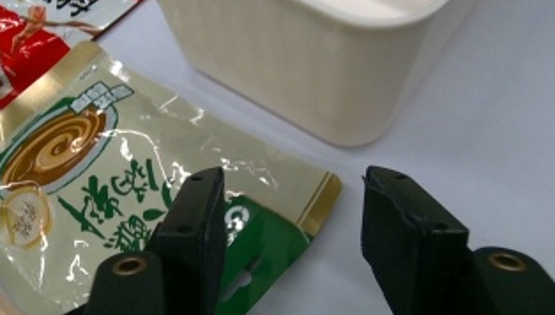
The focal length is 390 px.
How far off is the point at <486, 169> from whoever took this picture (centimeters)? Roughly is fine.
19

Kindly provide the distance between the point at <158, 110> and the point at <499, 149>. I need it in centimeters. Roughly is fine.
18

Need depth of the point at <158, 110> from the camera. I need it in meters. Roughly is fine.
0.22

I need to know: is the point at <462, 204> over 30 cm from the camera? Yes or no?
No.

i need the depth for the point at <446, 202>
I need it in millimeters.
184

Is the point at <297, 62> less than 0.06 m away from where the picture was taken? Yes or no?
No.

